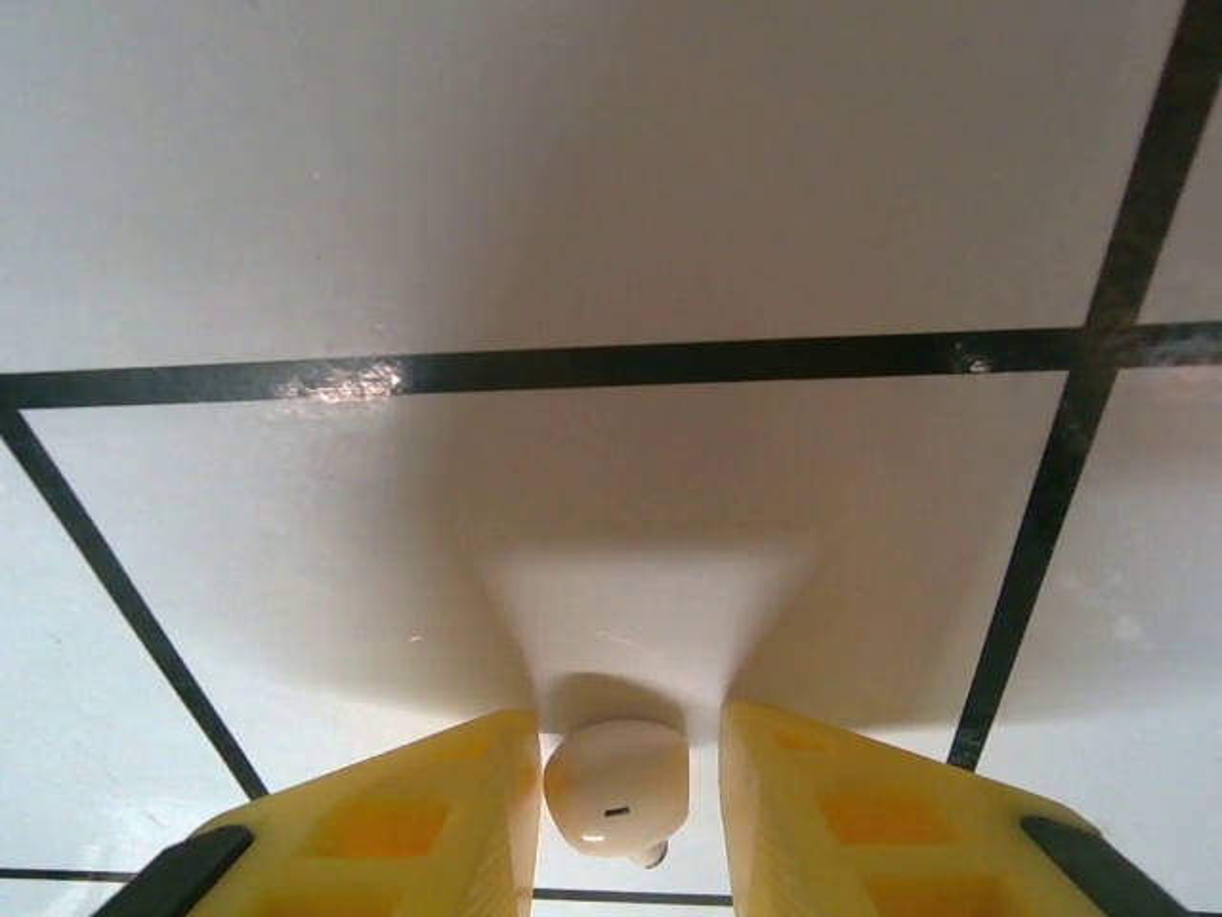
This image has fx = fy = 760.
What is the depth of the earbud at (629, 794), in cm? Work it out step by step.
Actual size ≈ 1.7 cm
Opposite edges: (545, 794), (688, 794)
Size in pixels = 688 - 545 = 143 px
Depth = focal length · actual size / size in pixels = 760 · 1.7 / 143 = 9.0 cm
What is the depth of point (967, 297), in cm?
5.9
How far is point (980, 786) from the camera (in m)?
0.067
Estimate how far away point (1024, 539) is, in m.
0.073
